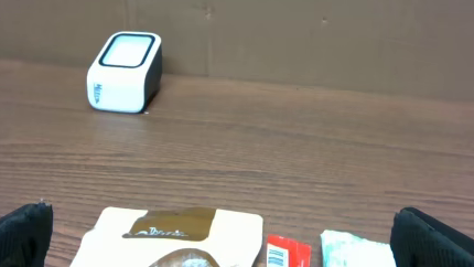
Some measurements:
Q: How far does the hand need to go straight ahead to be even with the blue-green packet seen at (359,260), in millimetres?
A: The blue-green packet seen at (359,260) is 122 millimetres ahead.
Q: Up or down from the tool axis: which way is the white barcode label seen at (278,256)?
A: In the gripper frame, the vertical direction toward the white barcode label seen at (278,256) is down.
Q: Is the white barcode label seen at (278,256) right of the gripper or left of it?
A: Right, as far as I can tell.
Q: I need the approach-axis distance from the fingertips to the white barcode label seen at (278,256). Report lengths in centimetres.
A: Around 11.4 centimetres to go.
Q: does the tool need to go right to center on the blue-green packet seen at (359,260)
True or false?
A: true
